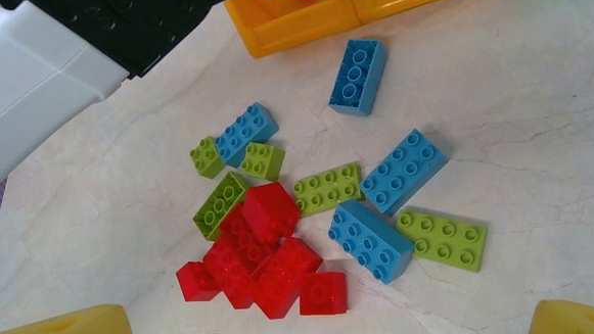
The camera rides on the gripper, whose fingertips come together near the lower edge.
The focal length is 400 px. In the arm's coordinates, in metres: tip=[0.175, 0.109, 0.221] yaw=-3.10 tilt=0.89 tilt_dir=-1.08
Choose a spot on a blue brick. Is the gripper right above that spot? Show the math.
Blue brick: pixel (414, 160)
Where the gripper would land: (478, 309)
Offset right in the image ~ -0.030 m
Offset up in the image ~ 0.105 m
Image right, in the arm's axes = (cos(yaw), sin(yaw)) = (cos(-3.10), sin(-3.10)) = (-0.999, -0.042)
Image up, in the arm's axes = (-sin(yaw), cos(yaw)) = (0.042, -0.999)
Move = offset right * image right + offset up * image up = -0.030 * (-0.999, -0.042) + 0.105 * (0.042, -0.999) = (0.034, -0.104) m
Target = tip + move = (0.175, 0.109) + (0.034, -0.104) = (0.209, 0.005) m
Distance to move = sqrt(0.034**2 + (-0.104)**2) = 0.109 m
Lined up (within 0.02 m)? 0.109 >= 0.02, so no
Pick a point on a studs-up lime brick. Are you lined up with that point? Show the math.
Studs-up lime brick: pixel (446, 241)
Where the gripper would land: (478, 309)
Offset right in the image ~ -0.015 m
Offset up in the image ~ 0.046 m
Image right, in the arm's axes = (cos(yaw), sin(yaw)) = (cos(-3.10), sin(-3.10)) = (-0.999, -0.042)
Image up, in the arm's axes = (-sin(yaw), cos(yaw)) = (0.042, -0.999)
Move = offset right * image right + offset up * image up = -0.015 * (-0.999, -0.042) + 0.046 * (0.042, -0.999) = (0.017, -0.045) m
Target = tip + move = (0.175, 0.109) + (0.017, -0.045) = (0.192, 0.064) m
Distance to move = sqrt(0.017**2 + (-0.045)**2) = 0.048 m
Lined up (within 0.02 m)? 0.048 >= 0.02, so no
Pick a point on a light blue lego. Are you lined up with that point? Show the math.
Light blue lego: pixel (364, 58)
Where the gripper would land: (478, 309)
Offset right in the image ~ -0.063 m
Offset up in the image ~ 0.202 m
Image right, in the arm's axes = (cos(yaw), sin(yaw)) = (cos(-3.10), sin(-3.10)) = (-0.999, -0.042)
Image up, in the arm's axes = (-sin(yaw), cos(yaw)) = (0.042, -0.999)
Move = offset right * image right + offset up * image up = -0.063 * (-0.999, -0.042) + 0.202 * (0.042, -0.999) = (0.071, -0.199) m
Target = tip + move = (0.175, 0.109) + (0.071, -0.199) = (0.246, -0.090) m
Distance to move = sqrt(0.071**2 + (-0.199)**2) = 0.211 m
Lined up (within 0.02 m)? 0.211 >= 0.02, so no
